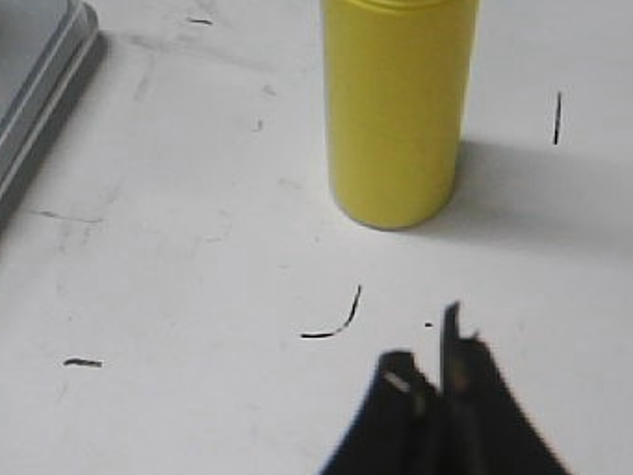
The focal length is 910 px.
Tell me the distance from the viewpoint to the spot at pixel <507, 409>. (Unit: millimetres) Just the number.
94
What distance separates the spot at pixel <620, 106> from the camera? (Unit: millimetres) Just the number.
478
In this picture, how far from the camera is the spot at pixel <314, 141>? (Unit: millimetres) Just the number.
473
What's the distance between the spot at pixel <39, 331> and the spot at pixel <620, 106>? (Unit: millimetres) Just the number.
309
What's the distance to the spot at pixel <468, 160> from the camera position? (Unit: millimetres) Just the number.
463
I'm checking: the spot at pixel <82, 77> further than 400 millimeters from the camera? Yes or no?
Yes
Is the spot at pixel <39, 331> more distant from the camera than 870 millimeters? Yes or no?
No
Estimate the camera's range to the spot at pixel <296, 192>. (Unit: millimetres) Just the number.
455
